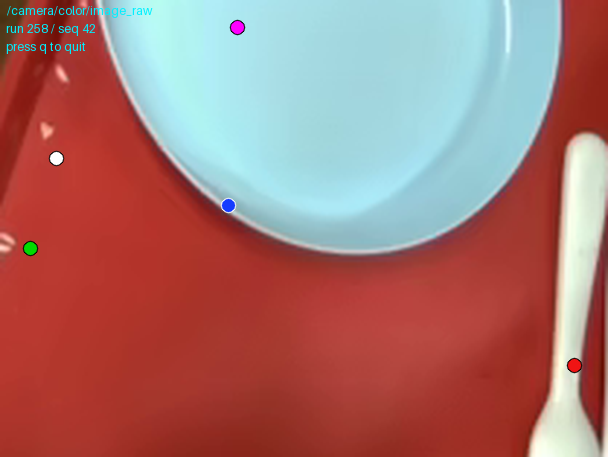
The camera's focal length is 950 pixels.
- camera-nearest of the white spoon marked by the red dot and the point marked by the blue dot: The point marked by the blue dot.
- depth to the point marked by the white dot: 0.29 m.
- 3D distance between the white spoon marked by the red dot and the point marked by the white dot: 0.22 m.
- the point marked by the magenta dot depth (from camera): 0.32 m.
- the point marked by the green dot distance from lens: 0.29 m.
